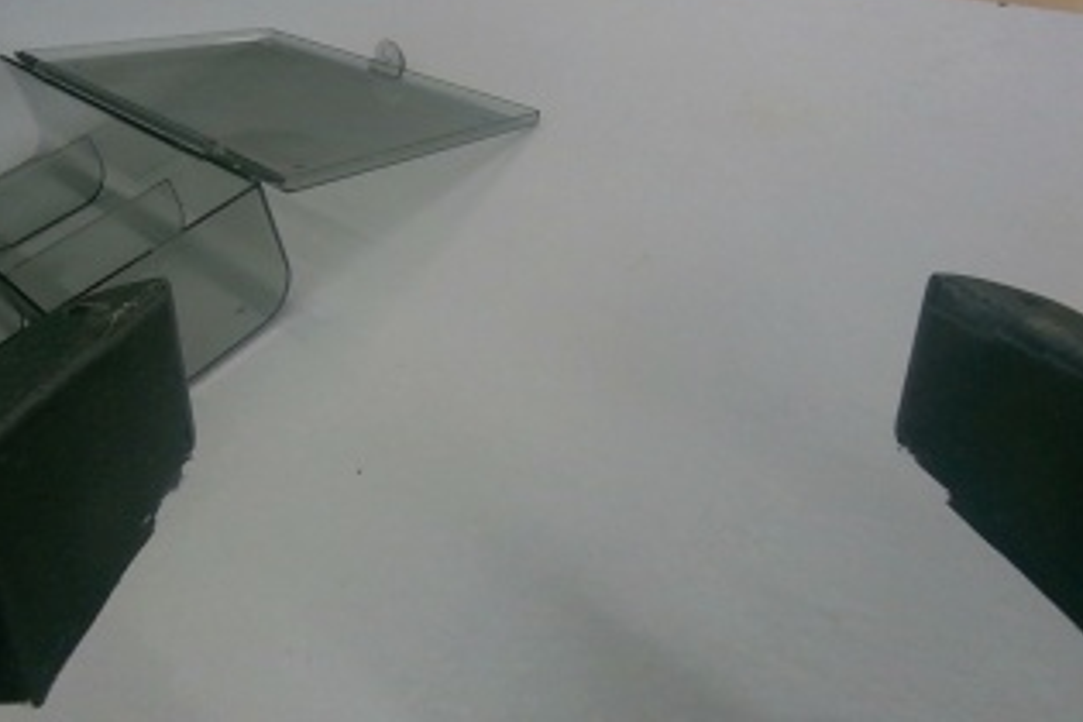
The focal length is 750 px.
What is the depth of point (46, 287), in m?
0.255
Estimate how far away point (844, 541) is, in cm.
16.2
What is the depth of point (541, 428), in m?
0.192
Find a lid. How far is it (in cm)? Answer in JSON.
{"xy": [300, 111], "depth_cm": 32.4}
